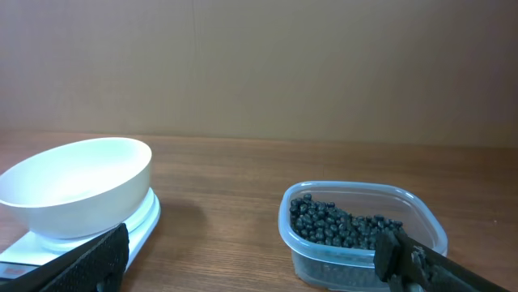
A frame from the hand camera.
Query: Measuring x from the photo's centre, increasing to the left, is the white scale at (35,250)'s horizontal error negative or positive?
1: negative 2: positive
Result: 2
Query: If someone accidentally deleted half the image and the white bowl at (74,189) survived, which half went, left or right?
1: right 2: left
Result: 1
